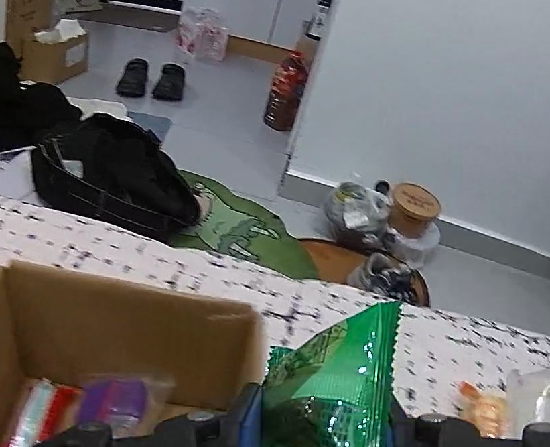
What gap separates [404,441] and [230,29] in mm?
2489

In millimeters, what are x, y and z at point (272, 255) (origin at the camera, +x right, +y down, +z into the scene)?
(-5, 75, 1177)

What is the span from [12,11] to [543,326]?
2010 millimetres

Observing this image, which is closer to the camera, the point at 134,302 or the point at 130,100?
the point at 134,302

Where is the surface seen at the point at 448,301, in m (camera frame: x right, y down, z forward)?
(0.444, 0.195, 1.213)

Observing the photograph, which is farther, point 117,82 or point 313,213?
point 117,82

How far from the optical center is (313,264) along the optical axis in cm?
118.2

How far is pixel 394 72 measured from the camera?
1196 mm

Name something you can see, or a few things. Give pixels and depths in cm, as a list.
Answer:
- green snack packet (334, 399): 11.5 cm
- purple packet (113, 399): 25.6 cm
- red packet (39, 419): 24.8 cm
- orange snack (482, 406): 31.3 cm

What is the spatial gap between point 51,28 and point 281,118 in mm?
1014

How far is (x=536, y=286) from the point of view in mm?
1350

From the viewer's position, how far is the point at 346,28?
1162mm

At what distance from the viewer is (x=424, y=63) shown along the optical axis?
1.17 metres

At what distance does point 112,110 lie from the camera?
1.58 metres

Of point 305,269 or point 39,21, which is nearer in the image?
point 305,269

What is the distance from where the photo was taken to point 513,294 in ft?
4.25

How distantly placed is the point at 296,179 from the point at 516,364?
1049mm

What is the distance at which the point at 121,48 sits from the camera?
2181 millimetres
